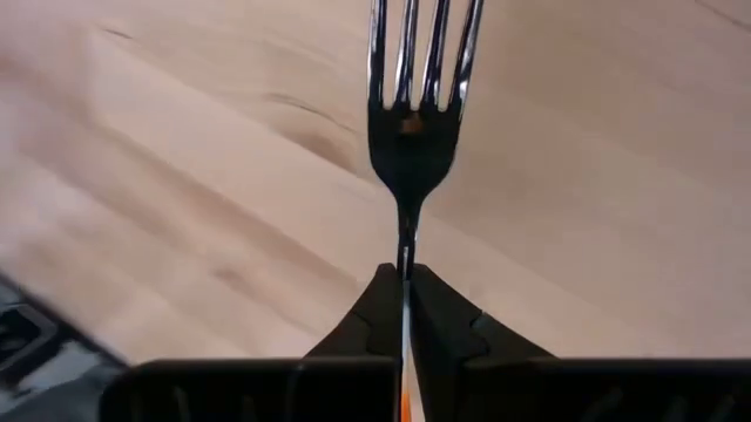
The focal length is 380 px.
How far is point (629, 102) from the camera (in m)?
0.091
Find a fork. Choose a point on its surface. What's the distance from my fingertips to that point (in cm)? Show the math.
Where the fingertips would meet: pixel (409, 277), depth ≈ 10.9 cm
Fork: pixel (413, 135), depth ≈ 9.1 cm
Forward = object depth - fingertip depth = 9.1 - 10.9 = -1.8 cm
Right of the fingertips ≈ -0.1 cm
Down from the fingertips ≈ -3.7 cm
Straight-line distance = √(forward² + right² + down²) = √((-1.8)² + (-0.1)² + (-3.7)²) = 4.1 cm
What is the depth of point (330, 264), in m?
0.155
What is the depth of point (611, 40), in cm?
8.7
